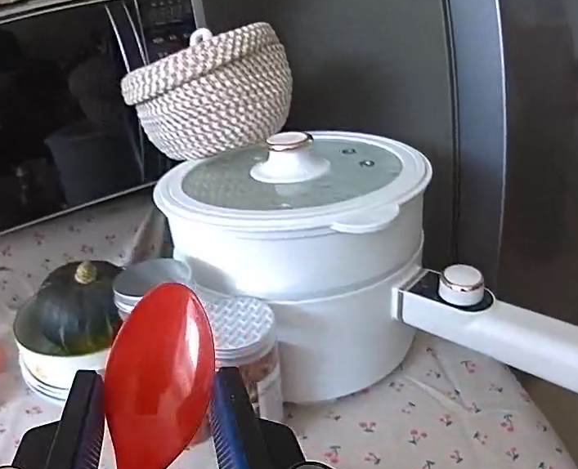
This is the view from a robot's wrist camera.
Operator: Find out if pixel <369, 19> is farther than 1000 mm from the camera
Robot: no
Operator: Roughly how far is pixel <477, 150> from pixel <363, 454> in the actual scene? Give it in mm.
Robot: 356 mm
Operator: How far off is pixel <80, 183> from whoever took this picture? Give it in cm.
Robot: 56.6 cm
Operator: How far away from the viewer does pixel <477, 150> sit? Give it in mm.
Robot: 548 mm
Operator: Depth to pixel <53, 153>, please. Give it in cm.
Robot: 53.5 cm
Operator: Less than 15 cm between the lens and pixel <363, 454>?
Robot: no
